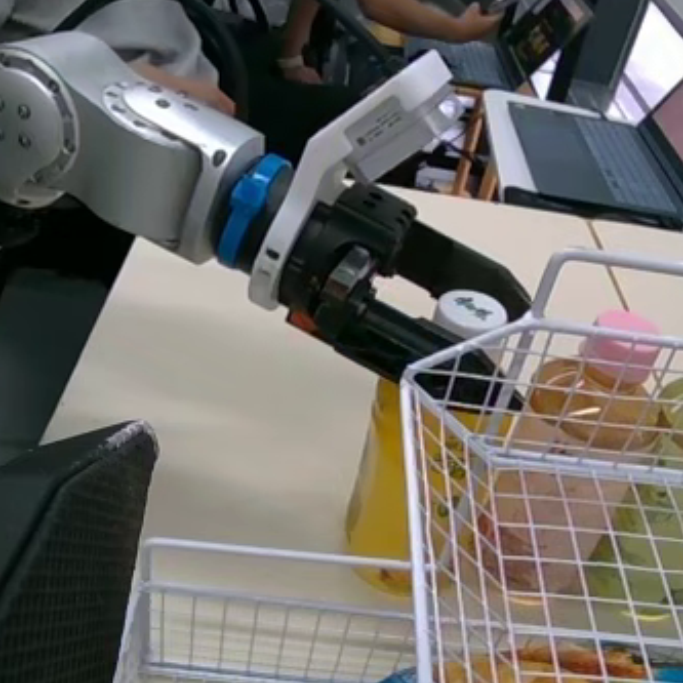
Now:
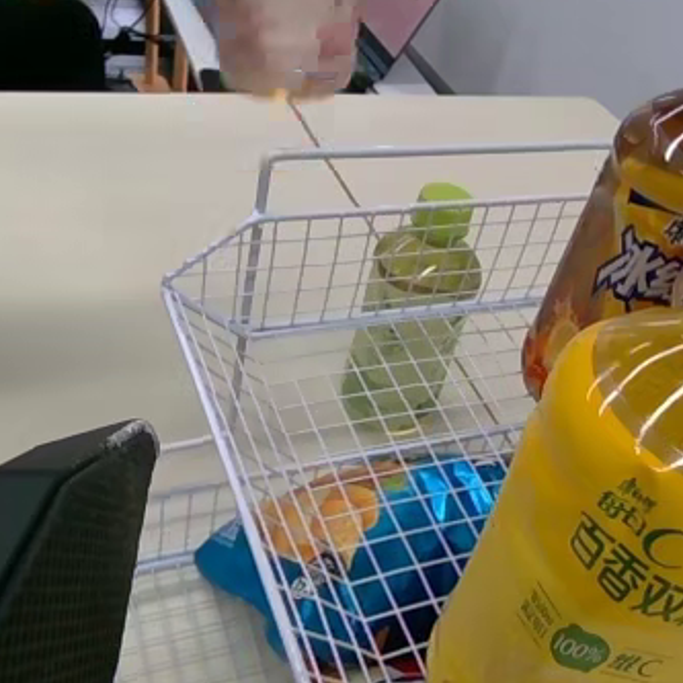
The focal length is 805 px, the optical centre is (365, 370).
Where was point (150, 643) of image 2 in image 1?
out of view
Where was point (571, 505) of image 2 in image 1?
out of view
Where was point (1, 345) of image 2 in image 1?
[241, 408]
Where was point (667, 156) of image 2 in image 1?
out of view
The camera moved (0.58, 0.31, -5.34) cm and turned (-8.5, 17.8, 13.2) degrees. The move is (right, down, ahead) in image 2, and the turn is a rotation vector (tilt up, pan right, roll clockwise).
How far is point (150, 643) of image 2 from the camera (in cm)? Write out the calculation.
In image 1: out of view, so can't triangulate
Estimated depth: about 37.4 cm
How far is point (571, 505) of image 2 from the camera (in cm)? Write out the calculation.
In image 1: out of view, so can't triangulate
Estimated depth: about 16.1 cm
